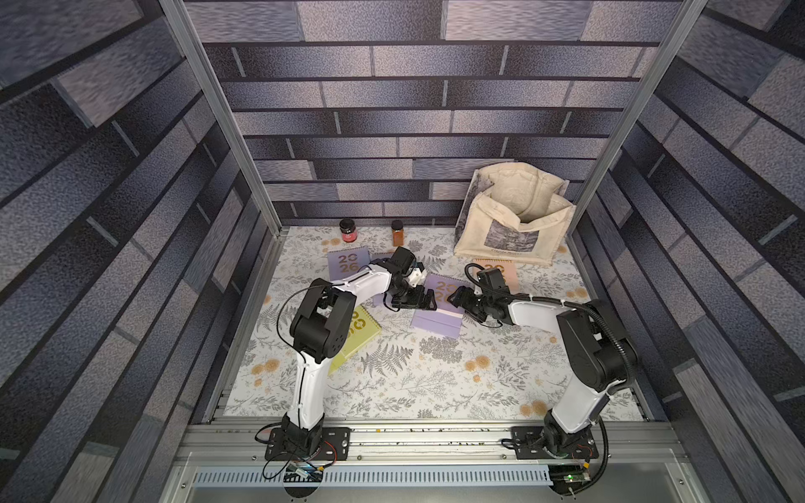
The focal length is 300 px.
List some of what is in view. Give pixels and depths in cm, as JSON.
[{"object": "red-labelled dark jar", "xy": [348, 230], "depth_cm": 113.0}, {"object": "beige canvas tote bag", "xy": [521, 212], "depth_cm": 112.2}]
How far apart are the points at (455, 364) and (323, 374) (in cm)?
42.1
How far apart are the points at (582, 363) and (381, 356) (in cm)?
55.6
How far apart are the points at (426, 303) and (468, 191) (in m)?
0.434
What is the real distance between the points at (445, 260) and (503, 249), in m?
0.211
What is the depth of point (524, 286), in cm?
106.2
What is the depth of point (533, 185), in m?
1.036
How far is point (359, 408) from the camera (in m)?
0.813
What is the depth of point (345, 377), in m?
0.864
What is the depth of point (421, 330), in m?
0.959
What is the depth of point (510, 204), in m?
1.148
